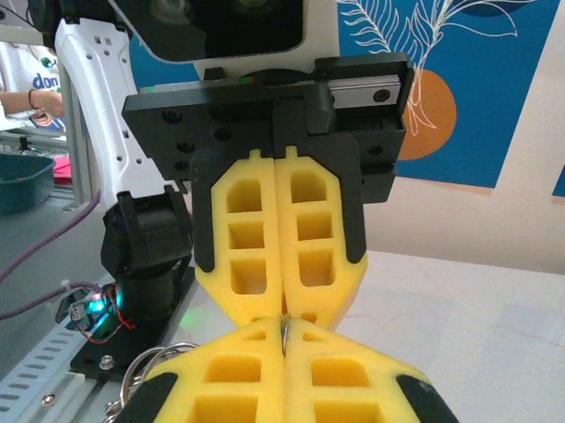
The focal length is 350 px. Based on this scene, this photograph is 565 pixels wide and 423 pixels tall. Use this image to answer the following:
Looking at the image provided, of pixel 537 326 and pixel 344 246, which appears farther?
pixel 537 326

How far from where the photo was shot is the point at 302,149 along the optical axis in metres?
0.10

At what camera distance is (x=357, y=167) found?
0.10 metres

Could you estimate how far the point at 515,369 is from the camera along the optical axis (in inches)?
15.49

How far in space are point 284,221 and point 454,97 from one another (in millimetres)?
606

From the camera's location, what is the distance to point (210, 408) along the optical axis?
6.0 centimetres

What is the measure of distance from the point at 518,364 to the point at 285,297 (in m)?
0.44

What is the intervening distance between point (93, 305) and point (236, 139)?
35.4 centimetres

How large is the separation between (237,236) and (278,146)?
0.03 metres

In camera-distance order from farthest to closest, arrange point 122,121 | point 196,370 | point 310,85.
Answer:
point 122,121 → point 310,85 → point 196,370

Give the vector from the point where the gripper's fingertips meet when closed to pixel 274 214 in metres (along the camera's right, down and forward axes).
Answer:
(-0.003, -0.033, 0.007)

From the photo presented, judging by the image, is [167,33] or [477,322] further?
[477,322]

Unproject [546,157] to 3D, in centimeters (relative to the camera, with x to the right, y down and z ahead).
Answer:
(47.9, -9.8, 62.0)

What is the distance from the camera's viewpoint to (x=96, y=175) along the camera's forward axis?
67.5cm

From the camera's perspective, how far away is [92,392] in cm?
31.0

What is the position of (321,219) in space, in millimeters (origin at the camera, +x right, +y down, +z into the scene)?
(12, 2, 103)

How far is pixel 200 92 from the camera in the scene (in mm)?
114

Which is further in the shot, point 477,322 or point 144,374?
point 477,322

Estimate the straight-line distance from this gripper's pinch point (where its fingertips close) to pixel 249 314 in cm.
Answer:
1.2

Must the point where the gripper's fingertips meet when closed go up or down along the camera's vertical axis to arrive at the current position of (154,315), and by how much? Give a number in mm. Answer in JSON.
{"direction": "down", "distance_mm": 84}

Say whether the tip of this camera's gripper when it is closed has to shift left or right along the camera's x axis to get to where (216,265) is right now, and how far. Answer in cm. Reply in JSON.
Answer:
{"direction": "left", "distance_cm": 2.0}

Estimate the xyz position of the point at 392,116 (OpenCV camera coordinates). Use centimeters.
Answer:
(4.3, -3.6, 13.3)

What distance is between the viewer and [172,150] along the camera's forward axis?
0.13 m

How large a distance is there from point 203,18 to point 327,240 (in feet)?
0.22

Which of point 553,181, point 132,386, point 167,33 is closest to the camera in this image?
point 167,33

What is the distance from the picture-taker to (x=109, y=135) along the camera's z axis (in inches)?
13.30

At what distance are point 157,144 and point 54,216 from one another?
60.7 centimetres
